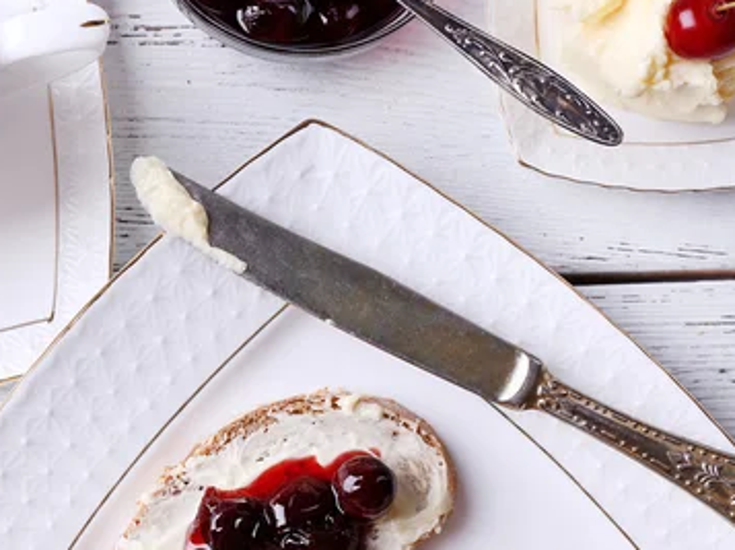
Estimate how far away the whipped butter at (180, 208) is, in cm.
61.5
